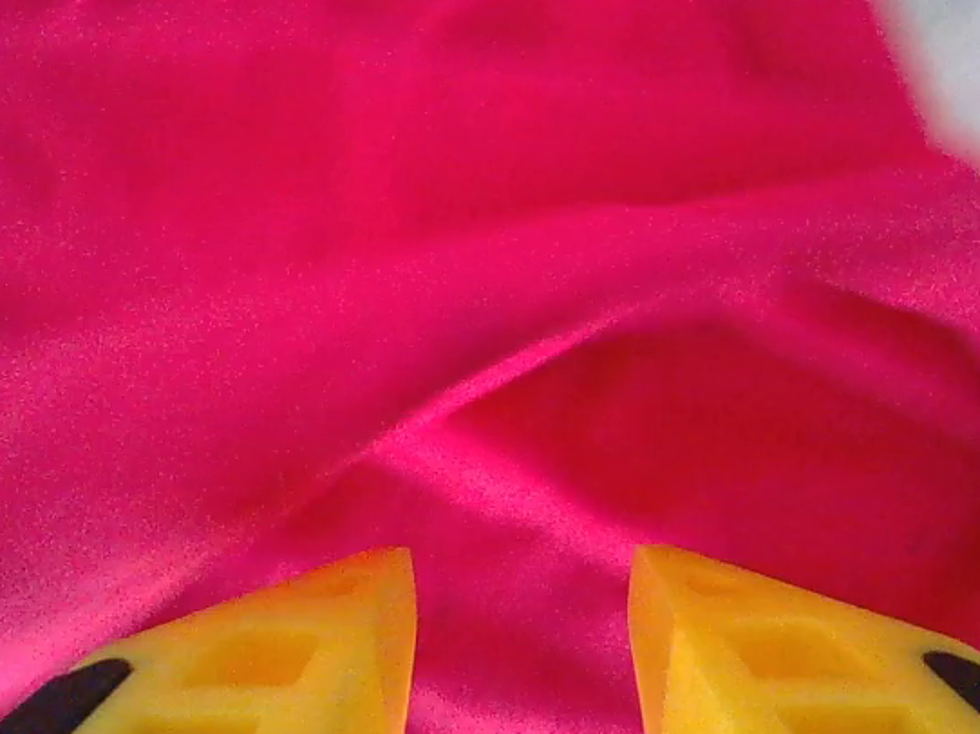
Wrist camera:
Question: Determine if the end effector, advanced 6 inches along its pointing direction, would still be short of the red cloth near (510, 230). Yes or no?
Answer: No

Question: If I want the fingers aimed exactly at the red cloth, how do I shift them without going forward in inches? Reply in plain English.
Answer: To line the gripper up with the red cloth, it should move 0.1 inches left and 0.7 inches up.

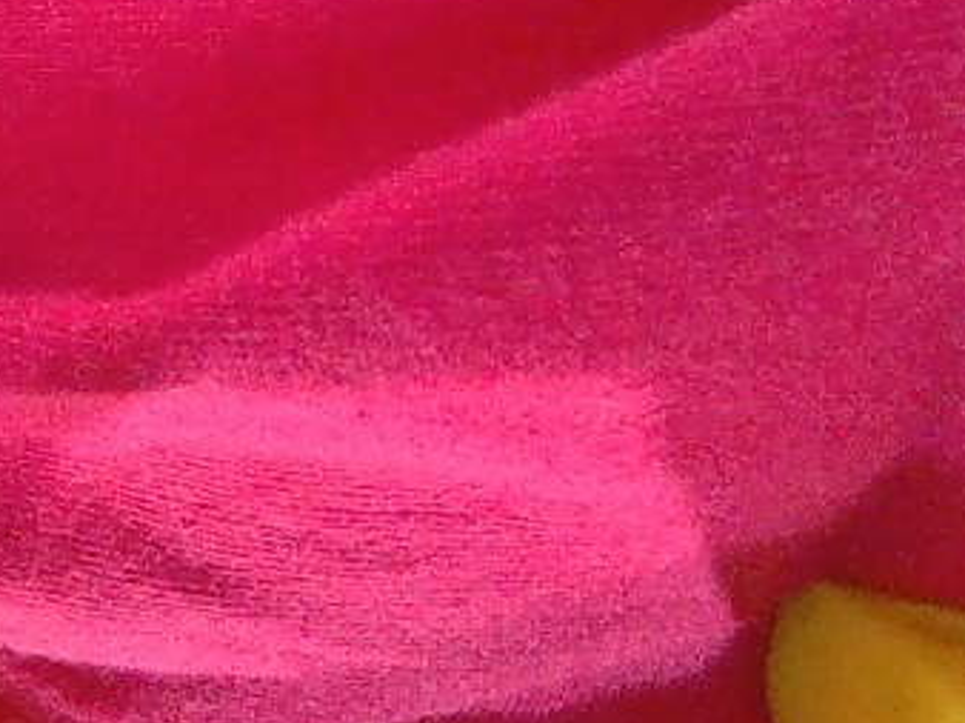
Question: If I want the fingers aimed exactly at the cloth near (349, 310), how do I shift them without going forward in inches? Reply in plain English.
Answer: To line the gripper up with the cloth, it should move 0.0 inches left and 1.2 inches up.

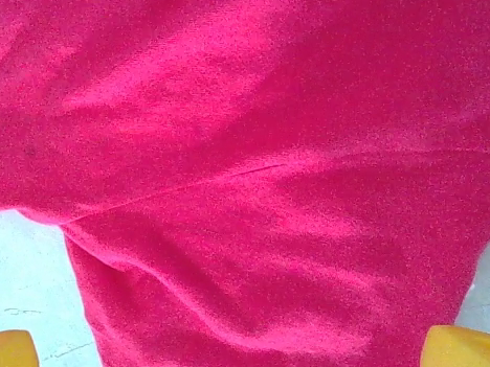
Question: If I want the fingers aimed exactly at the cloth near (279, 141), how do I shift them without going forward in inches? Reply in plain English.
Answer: To line the gripper up with the cloth, it should move 0.8 inches right and 0.8 inches up.

